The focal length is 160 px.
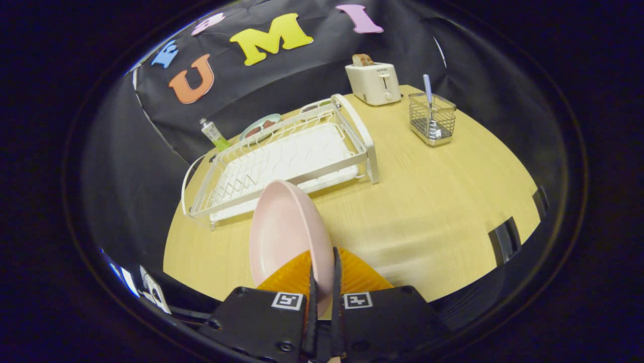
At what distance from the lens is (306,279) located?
0.089 m

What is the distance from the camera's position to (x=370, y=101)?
1.522 ft

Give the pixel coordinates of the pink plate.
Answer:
[287, 231]

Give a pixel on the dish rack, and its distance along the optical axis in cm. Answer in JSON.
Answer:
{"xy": [281, 161], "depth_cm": 39.8}

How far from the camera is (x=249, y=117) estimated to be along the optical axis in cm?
71.6

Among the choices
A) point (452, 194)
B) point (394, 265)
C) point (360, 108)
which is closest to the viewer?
point (394, 265)

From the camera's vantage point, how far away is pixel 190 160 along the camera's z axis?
83.1cm

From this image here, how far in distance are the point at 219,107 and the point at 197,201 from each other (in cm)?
67.8

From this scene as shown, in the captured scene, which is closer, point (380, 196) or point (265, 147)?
point (380, 196)

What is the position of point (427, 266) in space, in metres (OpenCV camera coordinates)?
(0.131, 0.121, 0.154)

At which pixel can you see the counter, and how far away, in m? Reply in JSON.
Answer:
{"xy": [443, 201], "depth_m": 0.209}

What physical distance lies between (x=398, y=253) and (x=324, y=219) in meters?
0.133

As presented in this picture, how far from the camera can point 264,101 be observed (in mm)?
661

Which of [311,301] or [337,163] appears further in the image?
[337,163]

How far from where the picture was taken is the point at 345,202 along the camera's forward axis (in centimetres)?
27.2

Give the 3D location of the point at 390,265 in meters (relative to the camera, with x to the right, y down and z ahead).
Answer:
(0.083, 0.120, 0.176)

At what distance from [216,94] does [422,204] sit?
0.985 metres

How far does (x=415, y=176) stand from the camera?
10.36 inches

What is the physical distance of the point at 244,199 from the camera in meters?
0.247

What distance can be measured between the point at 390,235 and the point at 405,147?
0.225 meters

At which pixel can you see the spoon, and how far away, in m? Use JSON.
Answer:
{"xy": [429, 101], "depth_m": 0.253}
